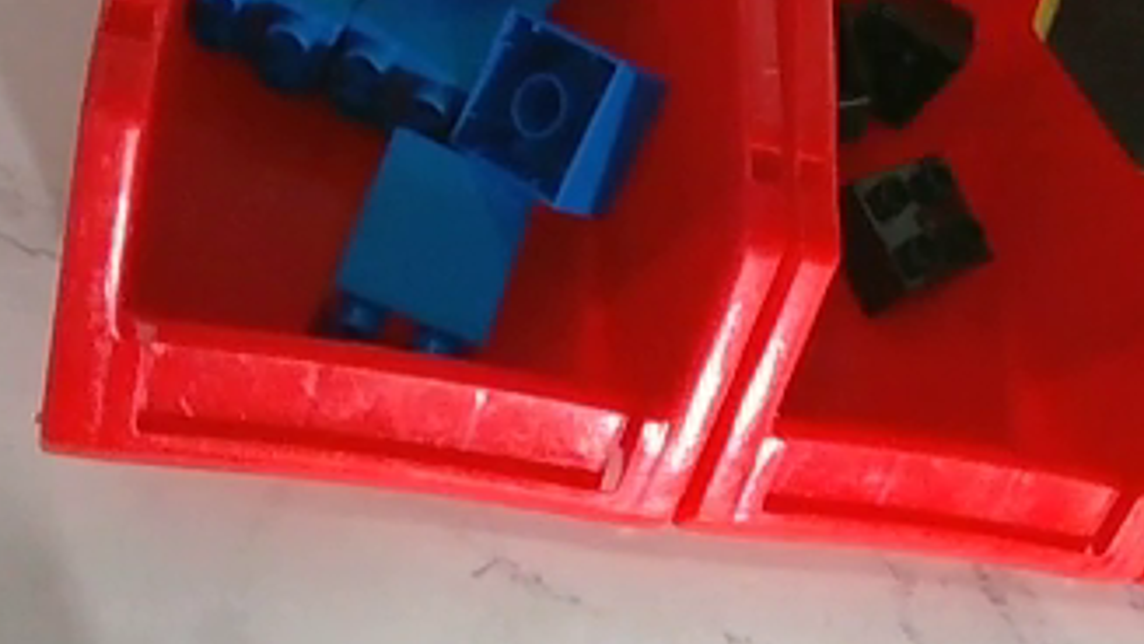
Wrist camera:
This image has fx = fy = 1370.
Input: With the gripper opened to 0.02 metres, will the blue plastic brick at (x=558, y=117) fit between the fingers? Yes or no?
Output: No.
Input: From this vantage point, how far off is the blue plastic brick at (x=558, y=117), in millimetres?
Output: It's 273 millimetres away.
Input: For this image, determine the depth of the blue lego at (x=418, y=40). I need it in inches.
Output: Somewhere near 11.1 inches.
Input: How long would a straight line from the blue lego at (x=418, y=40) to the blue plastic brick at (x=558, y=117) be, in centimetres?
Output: 3.6 centimetres or so.
